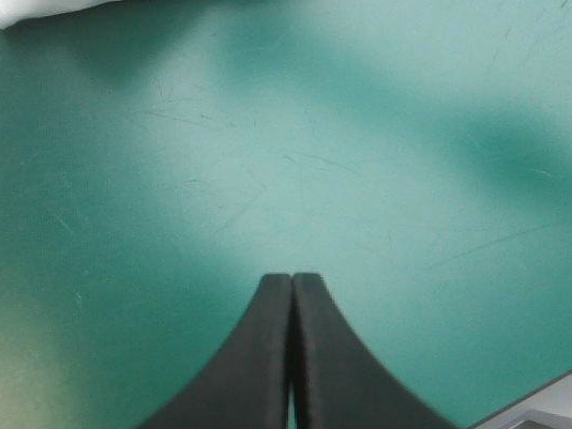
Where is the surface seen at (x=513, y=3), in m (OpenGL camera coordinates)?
(0.166, 0.154, -0.378)

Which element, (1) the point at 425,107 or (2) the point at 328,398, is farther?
(1) the point at 425,107

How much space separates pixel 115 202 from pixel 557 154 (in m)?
0.298

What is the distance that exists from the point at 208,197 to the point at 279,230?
0.050m

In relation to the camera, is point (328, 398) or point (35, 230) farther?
point (35, 230)

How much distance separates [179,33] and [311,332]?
0.299 meters

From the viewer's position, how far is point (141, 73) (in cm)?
33.9

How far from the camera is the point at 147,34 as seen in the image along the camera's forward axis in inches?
13.45

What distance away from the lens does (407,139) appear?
0.356 metres

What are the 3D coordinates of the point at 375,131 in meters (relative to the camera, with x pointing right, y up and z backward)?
(0.061, 0.057, -0.354)

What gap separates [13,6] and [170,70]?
98 millimetres

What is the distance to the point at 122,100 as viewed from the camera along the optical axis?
335mm

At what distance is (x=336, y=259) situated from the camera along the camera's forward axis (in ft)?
1.120

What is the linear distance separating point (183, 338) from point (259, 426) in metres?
0.271

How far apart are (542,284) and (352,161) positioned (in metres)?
0.148

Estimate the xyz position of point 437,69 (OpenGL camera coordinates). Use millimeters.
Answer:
(106, 102, -365)

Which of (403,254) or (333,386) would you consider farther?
(403,254)

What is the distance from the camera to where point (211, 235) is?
33.4 centimetres

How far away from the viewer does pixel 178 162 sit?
0.336 meters

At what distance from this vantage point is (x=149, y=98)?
0.338m

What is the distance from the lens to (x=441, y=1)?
371mm
